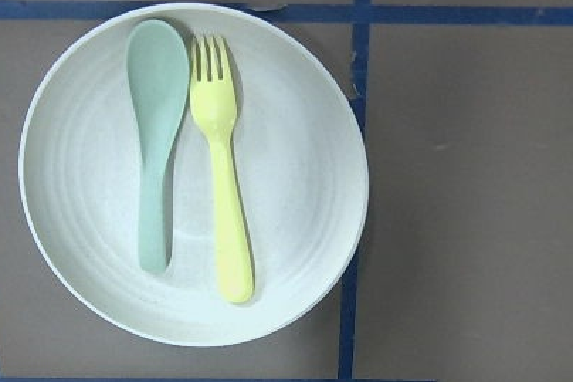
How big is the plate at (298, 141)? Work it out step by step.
True span ≈ 19.3 cm
Opposite edges: (20, 174), (366, 174)
Apparent span = 366 - 20 = 346 px
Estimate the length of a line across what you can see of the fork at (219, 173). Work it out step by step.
True span ≈ 15.5 cm
Opposite edges: (206, 37), (233, 301)
Apparent span = √((233 - 206)² + (301 - 37)²) = 265 px
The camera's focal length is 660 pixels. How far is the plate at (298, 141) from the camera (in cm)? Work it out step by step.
Depth = focal length · true span / apparent span = 660 · 19.3 / 346 = 36.8 cm
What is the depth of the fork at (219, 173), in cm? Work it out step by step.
Depth = focal length · true span / apparent span = 660 · 15.5 / 265 = 38.6 cm
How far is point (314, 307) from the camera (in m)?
0.435
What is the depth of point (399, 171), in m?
0.401
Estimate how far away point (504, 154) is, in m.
0.397
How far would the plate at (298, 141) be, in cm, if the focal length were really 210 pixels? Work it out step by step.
Depth = focal length · true span / apparent span = 210 · 19.3 / 346 = 11.7 cm
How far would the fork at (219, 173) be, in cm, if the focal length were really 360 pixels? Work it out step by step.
Depth = focal length · true span / apparent span = 360 · 15.5 / 265 = 21.1 cm
